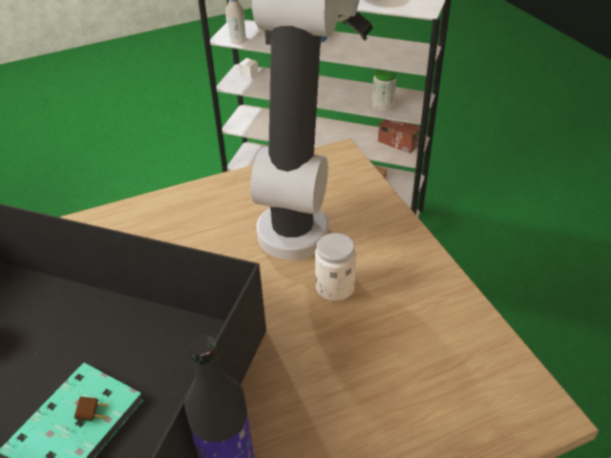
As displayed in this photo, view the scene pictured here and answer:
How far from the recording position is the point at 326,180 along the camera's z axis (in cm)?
122.3

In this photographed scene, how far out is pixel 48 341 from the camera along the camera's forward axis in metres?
1.11

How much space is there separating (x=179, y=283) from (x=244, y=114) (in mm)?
1402

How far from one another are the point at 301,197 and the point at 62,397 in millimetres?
514

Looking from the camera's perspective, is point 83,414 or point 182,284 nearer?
point 83,414

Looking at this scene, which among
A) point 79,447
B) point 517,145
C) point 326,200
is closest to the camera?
point 79,447

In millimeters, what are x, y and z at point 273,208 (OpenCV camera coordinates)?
(-61, -39, 1212)

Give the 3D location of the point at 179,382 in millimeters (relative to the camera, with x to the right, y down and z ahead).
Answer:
(-207, 251, 1042)

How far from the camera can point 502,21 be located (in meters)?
3.71

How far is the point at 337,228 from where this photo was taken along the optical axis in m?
1.31

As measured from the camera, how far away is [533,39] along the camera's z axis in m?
3.53

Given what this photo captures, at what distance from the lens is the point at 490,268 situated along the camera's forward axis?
2266 mm

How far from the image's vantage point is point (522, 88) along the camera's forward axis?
3159 millimetres

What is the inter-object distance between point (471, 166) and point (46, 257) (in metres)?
1.95

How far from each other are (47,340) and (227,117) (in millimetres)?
2051

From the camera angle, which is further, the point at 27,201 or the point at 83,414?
the point at 27,201

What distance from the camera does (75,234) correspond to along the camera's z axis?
43.62 inches
